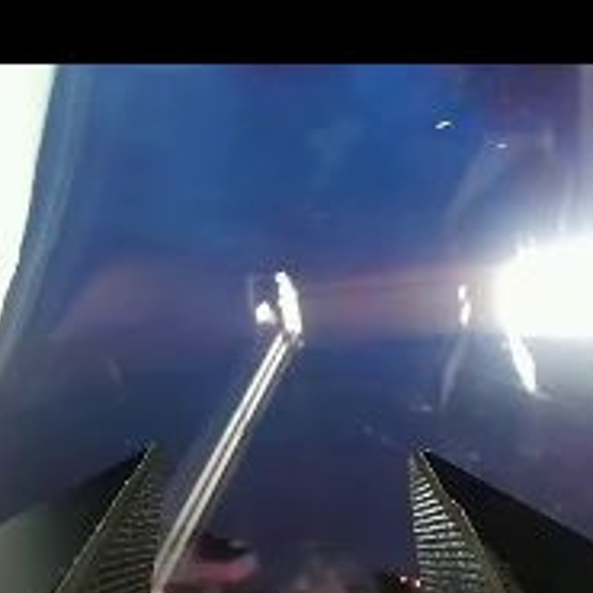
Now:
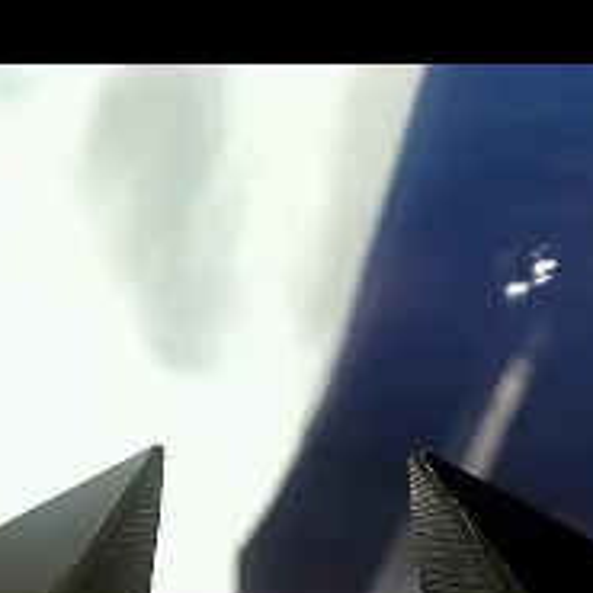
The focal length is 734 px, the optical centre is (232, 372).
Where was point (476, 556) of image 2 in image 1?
on the gripper
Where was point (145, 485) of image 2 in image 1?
on the gripper
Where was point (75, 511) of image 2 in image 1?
on the gripper
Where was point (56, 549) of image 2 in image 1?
on the gripper
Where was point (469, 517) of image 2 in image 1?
on the gripper
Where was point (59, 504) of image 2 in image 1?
on the gripper
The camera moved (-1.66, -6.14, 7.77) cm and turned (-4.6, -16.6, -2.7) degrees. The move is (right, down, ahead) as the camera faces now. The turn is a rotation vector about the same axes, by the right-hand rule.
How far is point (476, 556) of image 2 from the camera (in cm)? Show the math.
Match in image 1: it moves with the camera, so can't triangulate
Depth ≈ 12.1 cm
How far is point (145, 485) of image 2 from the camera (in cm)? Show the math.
Match in image 1: it moves with the camera, so can't triangulate
Depth ≈ 14.4 cm
